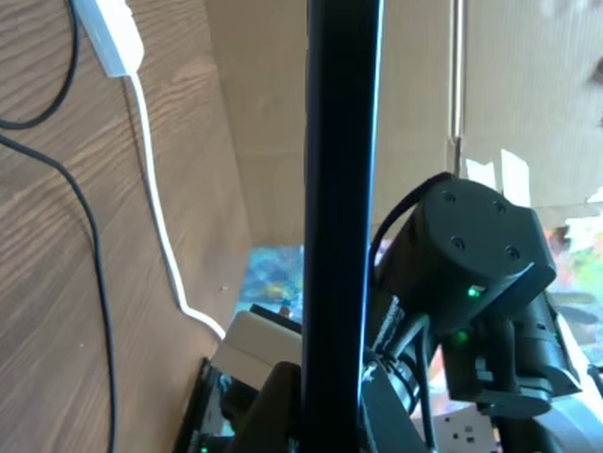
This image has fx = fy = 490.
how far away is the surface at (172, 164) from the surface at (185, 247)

roughly 11.3 cm

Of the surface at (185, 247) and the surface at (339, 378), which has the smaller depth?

the surface at (339, 378)

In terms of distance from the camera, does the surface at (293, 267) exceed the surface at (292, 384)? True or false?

true

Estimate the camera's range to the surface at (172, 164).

roughly 64.9 cm

